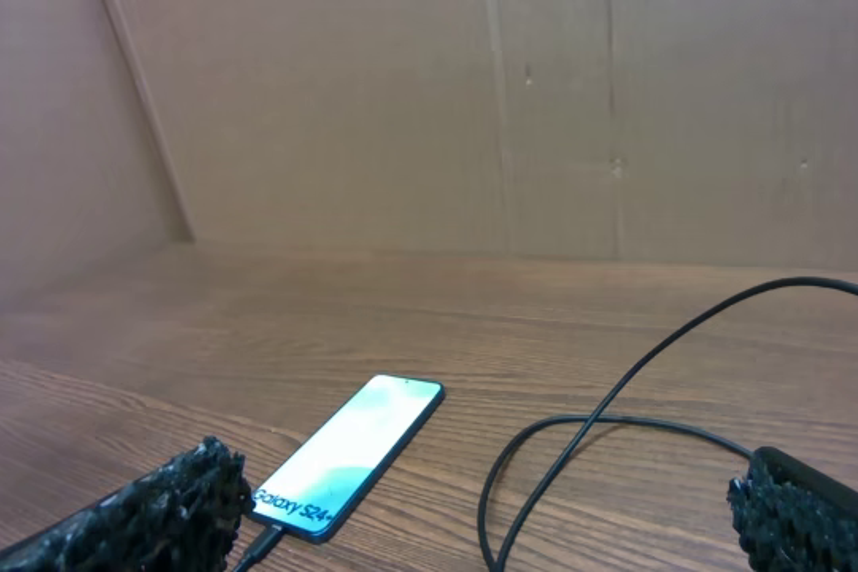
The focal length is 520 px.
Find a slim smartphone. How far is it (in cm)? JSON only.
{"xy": [316, 486], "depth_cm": 34.9}
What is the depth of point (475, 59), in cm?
62.3
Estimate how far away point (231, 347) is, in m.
0.577
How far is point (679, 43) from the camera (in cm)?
52.6
